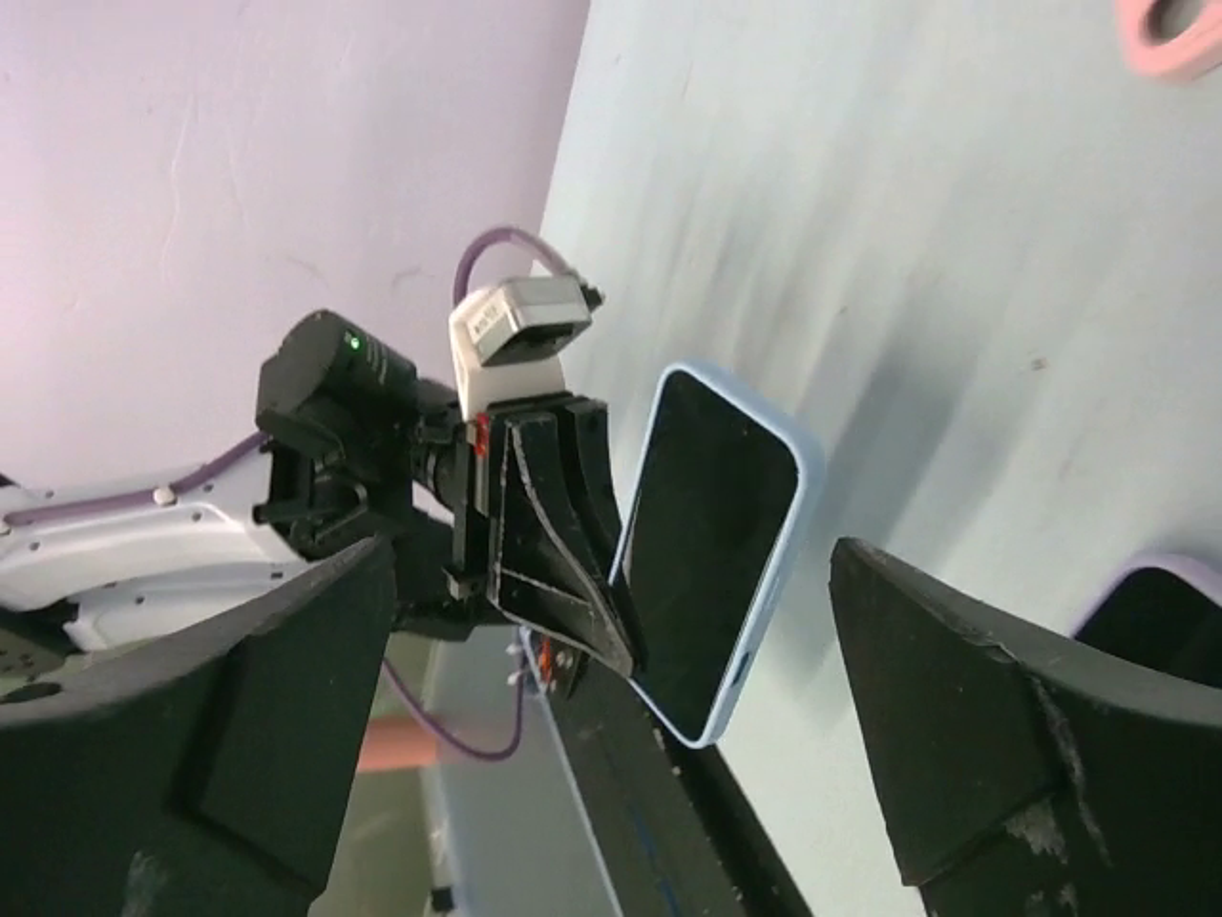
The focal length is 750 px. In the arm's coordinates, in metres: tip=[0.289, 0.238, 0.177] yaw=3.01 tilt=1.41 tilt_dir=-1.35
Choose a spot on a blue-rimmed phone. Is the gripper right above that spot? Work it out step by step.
Blue-rimmed phone: at (732, 472)
Where the gripper would land: (1101, 585)
Offset right in the picture ≈ -0.059 m
Offset up in the picture ≈ 0.039 m
Picture right, in the arm's axes = (cos(yaw), sin(yaw)) = (cos(3.01), sin(3.01)) = (-0.991, 0.131)
Picture up, in the arm's axes = (-sin(yaw), cos(yaw)) = (-0.131, -0.991)
Move = offset right × picture right + offset up × picture up = -0.059 × (-0.991, 0.131) + 0.039 × (-0.131, -0.991) = (0.053, -0.046) m
Goal = tip + move = (0.289, 0.238) + (0.053, -0.046) = (0.342, 0.192) m
Distance to move = √(0.053² + (-0.046)²) = 0.070 m
Lined up (within 0.02 m)? 0.070 ≥ 0.02, so no
